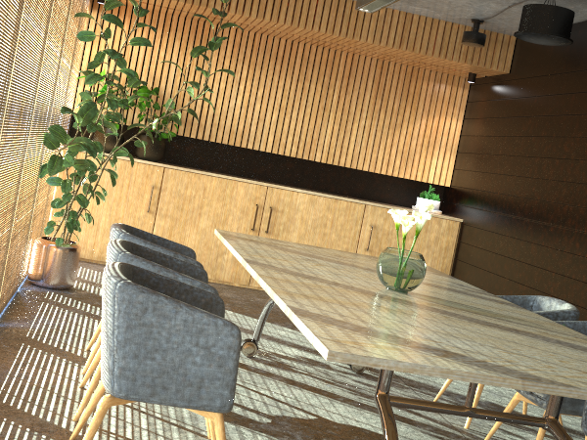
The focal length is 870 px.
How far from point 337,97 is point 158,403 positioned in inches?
299

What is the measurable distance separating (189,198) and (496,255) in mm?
3542

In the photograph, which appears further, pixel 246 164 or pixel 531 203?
pixel 246 164

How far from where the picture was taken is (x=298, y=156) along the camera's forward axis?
10916 millimetres

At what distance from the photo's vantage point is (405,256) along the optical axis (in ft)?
16.7

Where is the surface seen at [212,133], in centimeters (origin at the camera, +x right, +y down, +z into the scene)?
(-100, -107, 1067)

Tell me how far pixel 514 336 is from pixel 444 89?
7.32 meters

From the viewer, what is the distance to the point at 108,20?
7.16m

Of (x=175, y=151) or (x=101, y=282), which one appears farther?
(x=175, y=151)

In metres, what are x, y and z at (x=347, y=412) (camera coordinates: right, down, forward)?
(0.36, 1.28, 5.84)

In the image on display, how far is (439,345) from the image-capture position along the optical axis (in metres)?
3.63

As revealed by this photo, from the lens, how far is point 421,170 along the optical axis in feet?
36.9

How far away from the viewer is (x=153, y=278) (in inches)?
169

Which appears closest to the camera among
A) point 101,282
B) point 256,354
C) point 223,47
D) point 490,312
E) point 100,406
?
point 100,406

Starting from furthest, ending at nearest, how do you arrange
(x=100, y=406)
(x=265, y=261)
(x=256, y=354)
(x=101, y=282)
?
(x=101, y=282), (x=256, y=354), (x=265, y=261), (x=100, y=406)

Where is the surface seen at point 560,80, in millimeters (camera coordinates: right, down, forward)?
(2730, -1431, 8928)

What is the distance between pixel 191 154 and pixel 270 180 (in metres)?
1.06

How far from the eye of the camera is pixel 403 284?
16.7ft

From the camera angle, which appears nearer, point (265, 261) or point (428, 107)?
point (265, 261)

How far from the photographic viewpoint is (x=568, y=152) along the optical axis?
852 cm

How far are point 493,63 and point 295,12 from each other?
7.87 feet

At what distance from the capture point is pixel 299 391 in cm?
612

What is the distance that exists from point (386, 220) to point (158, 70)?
332cm
